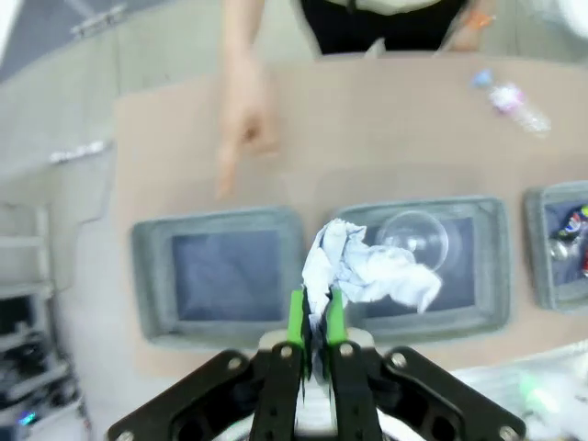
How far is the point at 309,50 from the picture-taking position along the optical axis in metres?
1.425

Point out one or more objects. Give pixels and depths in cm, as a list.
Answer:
- crumpled white paper (367,270): 14.9 cm

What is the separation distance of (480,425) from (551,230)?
60.3 centimetres

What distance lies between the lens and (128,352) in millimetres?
1561

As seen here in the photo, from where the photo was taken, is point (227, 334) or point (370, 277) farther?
point (227, 334)

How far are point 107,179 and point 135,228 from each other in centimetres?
133.1

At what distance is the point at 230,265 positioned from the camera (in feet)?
1.889

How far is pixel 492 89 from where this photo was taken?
1.737 ft

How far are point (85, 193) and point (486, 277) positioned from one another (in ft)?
6.224

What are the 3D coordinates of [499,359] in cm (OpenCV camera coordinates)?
(37.7, 25.2, 50.8)

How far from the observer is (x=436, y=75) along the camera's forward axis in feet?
1.790

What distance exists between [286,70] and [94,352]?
186.6 cm

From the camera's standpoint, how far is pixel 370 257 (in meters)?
0.150

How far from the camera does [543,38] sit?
4.237 feet

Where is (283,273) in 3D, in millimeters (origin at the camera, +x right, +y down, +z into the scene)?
(-24, 82, 562)

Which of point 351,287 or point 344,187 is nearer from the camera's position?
point 351,287

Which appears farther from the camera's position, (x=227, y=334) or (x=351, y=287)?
(x=227, y=334)

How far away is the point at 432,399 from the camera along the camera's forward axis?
8.5 centimetres
